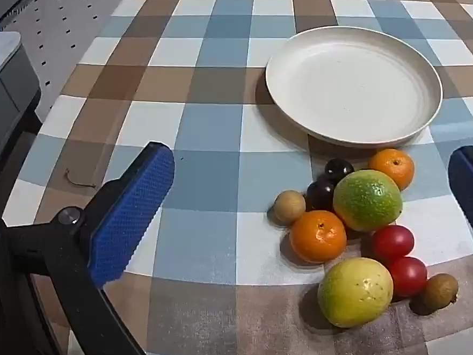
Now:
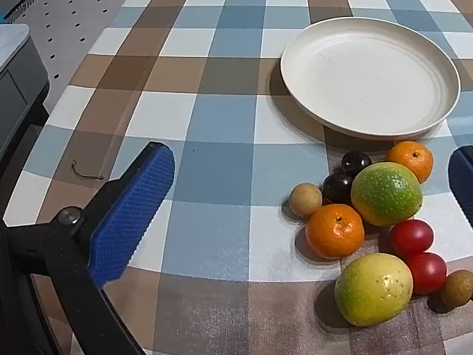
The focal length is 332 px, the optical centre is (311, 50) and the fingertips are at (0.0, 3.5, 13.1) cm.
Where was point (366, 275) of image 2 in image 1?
[347, 278]
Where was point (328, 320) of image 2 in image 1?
[312, 321]
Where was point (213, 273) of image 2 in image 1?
[203, 277]
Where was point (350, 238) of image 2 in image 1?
[333, 243]
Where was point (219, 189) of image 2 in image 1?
[208, 196]
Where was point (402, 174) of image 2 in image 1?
[382, 182]
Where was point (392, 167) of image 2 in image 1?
[372, 175]
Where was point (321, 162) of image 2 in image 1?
[305, 170]
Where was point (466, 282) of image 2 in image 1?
[446, 285]
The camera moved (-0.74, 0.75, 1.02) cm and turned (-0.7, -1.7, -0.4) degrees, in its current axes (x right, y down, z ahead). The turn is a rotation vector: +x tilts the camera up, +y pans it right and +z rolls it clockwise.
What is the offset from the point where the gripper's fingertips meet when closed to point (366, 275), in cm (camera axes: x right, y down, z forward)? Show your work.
Same point in image 1: (347, 278)
Lens distortion: too large to triangulate
Estimated depth ≈ 18.9 cm
Right of the camera ≈ 3.9 cm
Down from the camera ≈ 15.6 cm
Offset = (right, down, depth) - fingertips = (3.9, 15.6, 18.9) - (0.0, 3.5, 13.1) = (3.9, 12.1, 5.8) cm
Would closing now pinch that exact spot? no
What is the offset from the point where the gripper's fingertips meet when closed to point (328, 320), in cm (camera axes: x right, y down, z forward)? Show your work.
Same point in image 1: (312, 321)
Lens distortion: too large to triangulate
Estimated depth ≈ 19.6 cm
Right of the camera ≈ 1.4 cm
Down from the camera ≈ 21.2 cm
Offset = (right, down, depth) - fingertips = (1.4, 21.2, 19.6) - (0.0, 3.5, 13.1) = (1.4, 17.7, 6.5) cm
Would closing now pinch that exact spot? no
